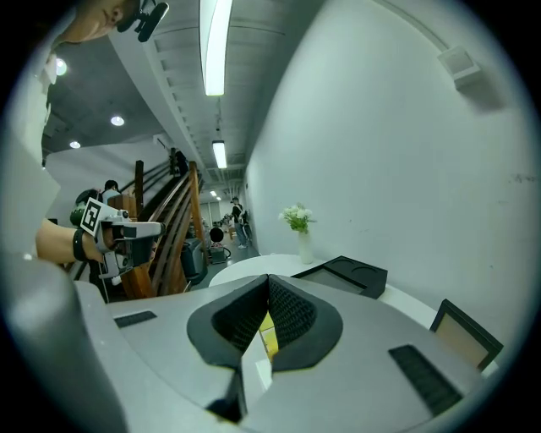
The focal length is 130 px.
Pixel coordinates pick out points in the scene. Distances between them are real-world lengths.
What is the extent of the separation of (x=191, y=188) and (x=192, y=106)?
1.547 metres

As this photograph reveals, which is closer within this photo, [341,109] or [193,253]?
[341,109]

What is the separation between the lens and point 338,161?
1.687ft

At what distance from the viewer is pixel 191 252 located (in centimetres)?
178.1

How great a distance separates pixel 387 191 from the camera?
0.328m

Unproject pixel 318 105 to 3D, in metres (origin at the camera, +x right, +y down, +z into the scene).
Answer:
(0.252, -0.577, 0.533)

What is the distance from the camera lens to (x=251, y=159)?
2.328 metres

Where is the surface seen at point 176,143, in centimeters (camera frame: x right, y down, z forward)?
(-160.1, -119.8, 170.8)

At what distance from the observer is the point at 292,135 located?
85.5 cm

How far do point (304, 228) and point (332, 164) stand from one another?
338 mm

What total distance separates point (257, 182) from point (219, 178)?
85.17 inches

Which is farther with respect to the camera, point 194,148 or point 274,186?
point 194,148

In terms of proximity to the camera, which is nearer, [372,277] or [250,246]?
[372,277]

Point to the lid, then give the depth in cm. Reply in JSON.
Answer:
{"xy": [347, 273], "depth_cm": 35.1}

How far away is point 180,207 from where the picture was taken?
179.3cm

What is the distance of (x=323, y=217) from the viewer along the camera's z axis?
2.211 ft

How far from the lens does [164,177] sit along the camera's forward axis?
3221mm

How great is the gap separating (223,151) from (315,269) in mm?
2405
